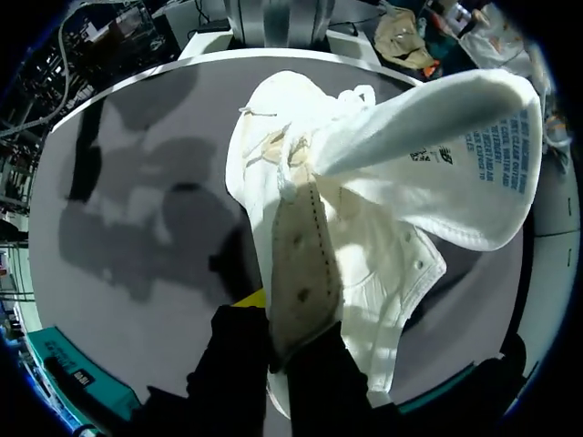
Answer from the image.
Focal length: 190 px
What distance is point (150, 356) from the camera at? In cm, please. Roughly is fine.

17 cm

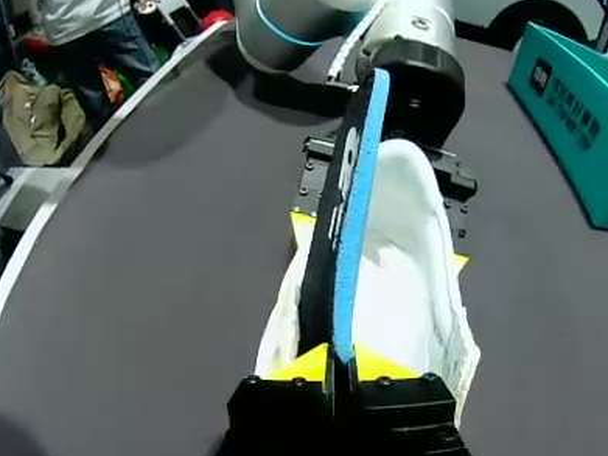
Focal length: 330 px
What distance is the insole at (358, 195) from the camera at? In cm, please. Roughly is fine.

12 cm

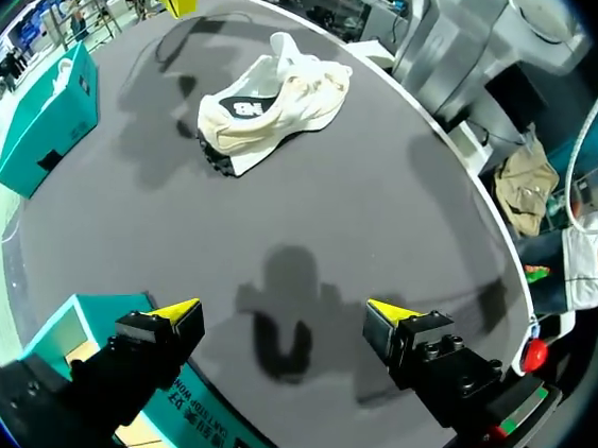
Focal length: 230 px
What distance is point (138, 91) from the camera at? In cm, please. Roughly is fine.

34 cm

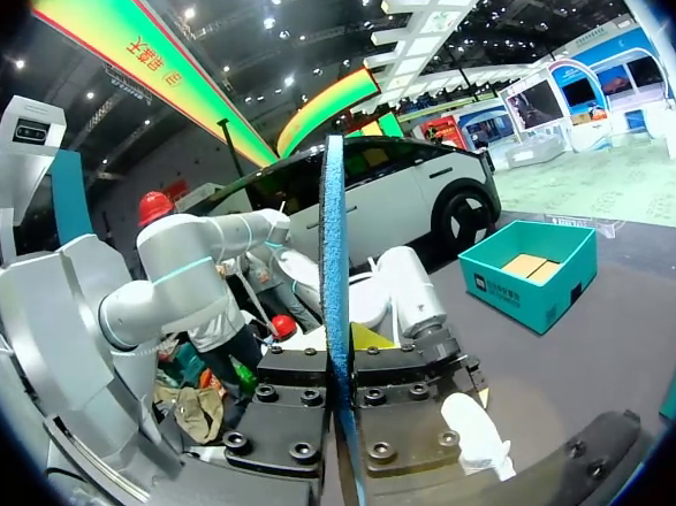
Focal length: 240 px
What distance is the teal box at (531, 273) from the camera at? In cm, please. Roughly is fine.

61 cm

